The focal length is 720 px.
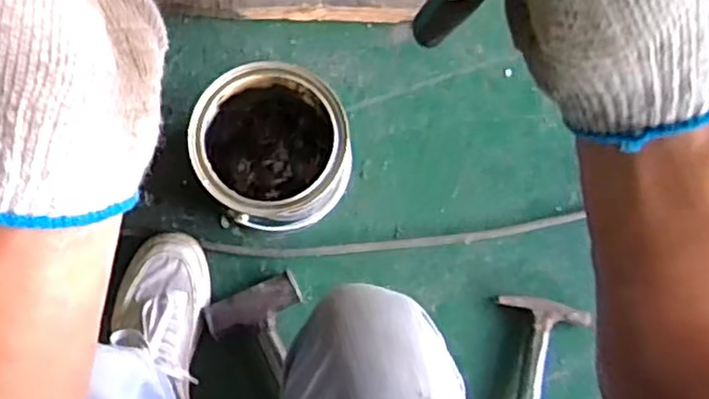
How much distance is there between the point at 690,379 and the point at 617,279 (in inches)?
1.85

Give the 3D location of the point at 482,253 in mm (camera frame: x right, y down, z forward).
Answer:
(144, 60, 865)

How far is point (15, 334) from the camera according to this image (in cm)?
22.4

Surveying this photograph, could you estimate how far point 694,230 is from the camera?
282 mm

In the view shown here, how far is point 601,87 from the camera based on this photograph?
0.25m

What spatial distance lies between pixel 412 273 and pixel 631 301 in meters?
0.54

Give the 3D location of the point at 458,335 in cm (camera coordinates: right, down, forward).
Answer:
(11.5, 15.4, 86.1)

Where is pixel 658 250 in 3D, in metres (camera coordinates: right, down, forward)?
(0.115, 0.018, 0.294)

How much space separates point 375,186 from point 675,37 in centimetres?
65.7

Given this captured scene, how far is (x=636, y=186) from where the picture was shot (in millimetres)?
284

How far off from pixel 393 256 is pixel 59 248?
66.0 cm

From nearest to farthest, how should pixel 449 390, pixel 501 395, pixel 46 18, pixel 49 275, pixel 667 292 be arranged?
pixel 46 18 < pixel 49 275 < pixel 667 292 < pixel 449 390 < pixel 501 395

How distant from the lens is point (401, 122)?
88.6 centimetres

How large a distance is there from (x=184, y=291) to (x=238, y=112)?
224 mm

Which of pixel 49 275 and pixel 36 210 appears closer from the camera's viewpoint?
pixel 36 210

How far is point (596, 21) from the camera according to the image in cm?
22.1

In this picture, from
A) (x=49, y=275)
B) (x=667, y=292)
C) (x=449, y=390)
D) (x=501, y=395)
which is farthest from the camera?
(x=501, y=395)

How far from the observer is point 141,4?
0.753 feet

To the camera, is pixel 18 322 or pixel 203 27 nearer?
pixel 18 322

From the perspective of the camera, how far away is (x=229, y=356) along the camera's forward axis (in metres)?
0.80

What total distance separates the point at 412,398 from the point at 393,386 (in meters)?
0.02

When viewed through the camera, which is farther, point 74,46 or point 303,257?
point 303,257

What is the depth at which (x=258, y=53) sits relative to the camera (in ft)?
2.95
